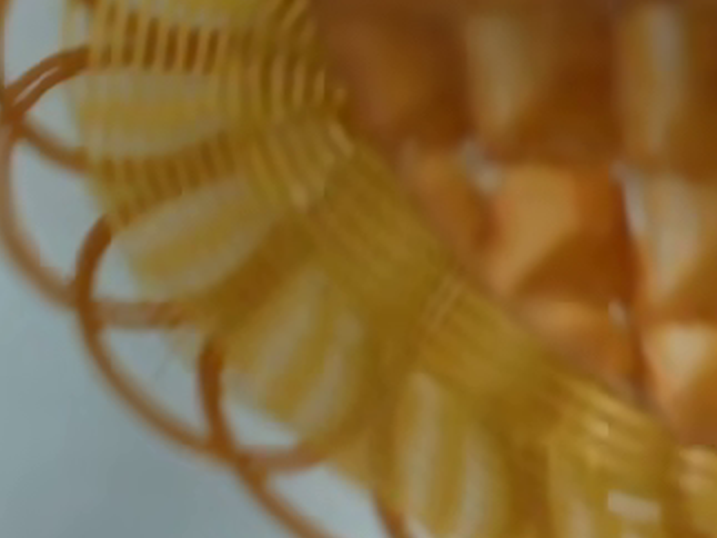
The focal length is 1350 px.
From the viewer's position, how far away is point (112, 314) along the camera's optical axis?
0.785 feet

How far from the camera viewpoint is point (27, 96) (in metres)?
0.238

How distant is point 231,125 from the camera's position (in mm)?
232

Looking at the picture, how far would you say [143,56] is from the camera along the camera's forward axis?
0.234 meters

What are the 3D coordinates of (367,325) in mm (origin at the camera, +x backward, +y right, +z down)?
(-231, 2, 10)

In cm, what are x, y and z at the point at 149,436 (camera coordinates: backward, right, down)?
(-24.1, -3.7, 3.0)

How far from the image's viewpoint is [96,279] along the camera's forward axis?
0.785ft

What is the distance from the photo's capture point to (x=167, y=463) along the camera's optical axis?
0.240 m

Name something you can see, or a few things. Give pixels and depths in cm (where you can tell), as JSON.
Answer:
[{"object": "bakery", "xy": [658, 161]}, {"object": "basket", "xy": [189, 227], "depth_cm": 23.5}]

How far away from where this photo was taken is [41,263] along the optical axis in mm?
241

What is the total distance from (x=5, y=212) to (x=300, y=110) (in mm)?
57

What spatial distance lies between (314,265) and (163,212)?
0.028 metres

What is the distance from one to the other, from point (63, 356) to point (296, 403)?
1.72 inches

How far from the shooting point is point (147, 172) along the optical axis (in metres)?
0.236

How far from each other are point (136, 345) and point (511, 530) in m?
0.073
